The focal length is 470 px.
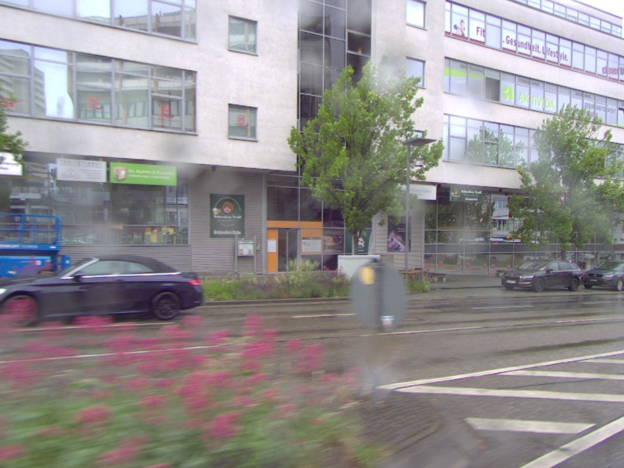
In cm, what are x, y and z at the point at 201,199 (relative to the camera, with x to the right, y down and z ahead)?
(-590, -176, 2510)

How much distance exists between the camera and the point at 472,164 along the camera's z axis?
32.9 m

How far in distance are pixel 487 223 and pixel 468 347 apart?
100 feet

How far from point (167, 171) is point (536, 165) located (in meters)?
23.3

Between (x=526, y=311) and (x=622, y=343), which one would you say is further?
(x=526, y=311)

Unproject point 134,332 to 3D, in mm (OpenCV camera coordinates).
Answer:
(-3121, 1655, 8172)

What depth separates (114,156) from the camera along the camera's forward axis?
2250cm

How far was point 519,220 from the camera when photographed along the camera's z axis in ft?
107

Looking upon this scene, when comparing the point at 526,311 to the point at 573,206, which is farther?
the point at 573,206

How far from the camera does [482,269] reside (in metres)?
35.3

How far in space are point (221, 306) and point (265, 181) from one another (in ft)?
49.5

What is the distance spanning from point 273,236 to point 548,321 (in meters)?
18.1

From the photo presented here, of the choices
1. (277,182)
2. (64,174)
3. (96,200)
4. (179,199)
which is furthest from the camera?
(277,182)

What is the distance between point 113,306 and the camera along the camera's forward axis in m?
9.92

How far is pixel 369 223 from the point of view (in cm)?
3046

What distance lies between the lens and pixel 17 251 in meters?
16.2

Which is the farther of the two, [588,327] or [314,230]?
[314,230]

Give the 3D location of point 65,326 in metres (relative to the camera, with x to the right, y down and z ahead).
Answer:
(-4.92, 1.77, 9.20)

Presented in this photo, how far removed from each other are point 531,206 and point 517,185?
4005 millimetres

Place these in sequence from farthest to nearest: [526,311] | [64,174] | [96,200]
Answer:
1. [96,200]
2. [64,174]
3. [526,311]

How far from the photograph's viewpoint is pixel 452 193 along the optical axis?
32162 millimetres

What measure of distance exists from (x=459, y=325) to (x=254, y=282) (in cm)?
729

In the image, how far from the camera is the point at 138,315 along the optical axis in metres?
10.7
